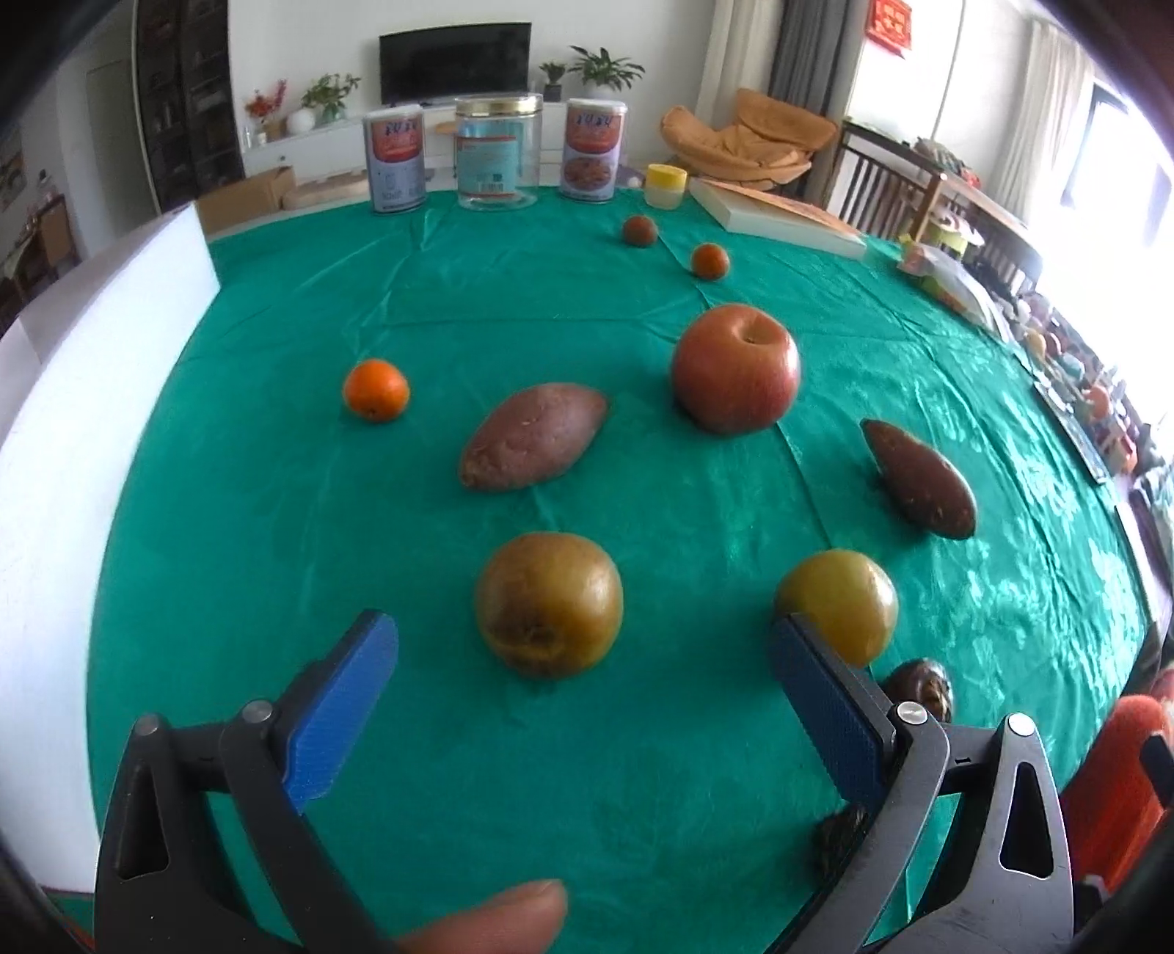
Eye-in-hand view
Select the object that is smaller in real life: the brownish round fruit at [548, 601] or the red apple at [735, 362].
The brownish round fruit
Does the brown sweet potato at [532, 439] measure narrower than 9 cm?
Yep
To end up at the brown sweet potato, should the red apple be nudged left or right?
Left
Horizontally, relative to the red apple, is the brownish round fruit at [548, 601] left or right in the picture?
Left
which direction in depth does the brownish round fruit at [548, 601] travel to get to the red apple: farther from the camera or closer to it?
Farther
If the robot picked up the brownish round fruit at [548, 601], which way would it have to carry it in the image to reach the red apple, down or up?
Up
Relative to where the brown sweet potato is in the frame, is the brownish round fruit at [548, 601] up or down?
Down
